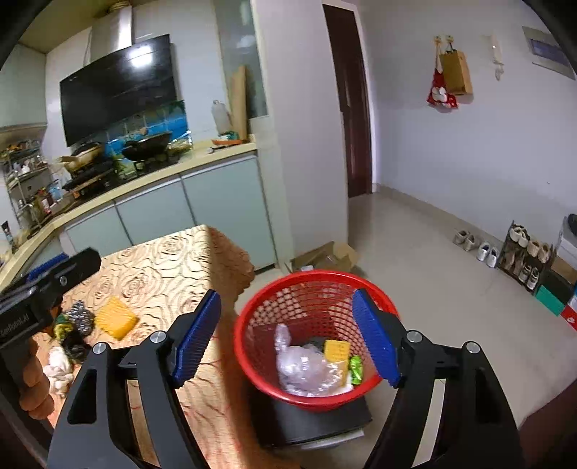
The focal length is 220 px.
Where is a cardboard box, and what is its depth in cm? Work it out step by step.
Location: (333, 256)
Opposite edges: (296, 256), (357, 256)
Span in the image = 357 - 296 = 61 px
True span: about 29.5 cm
Depth = focal length * true span / span in the image = 220 * 29.5 / 61 = 106.4 cm
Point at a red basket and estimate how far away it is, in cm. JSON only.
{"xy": [313, 303], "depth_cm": 35.6}
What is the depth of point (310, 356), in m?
0.292
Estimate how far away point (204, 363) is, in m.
0.214
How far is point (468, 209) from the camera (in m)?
1.320
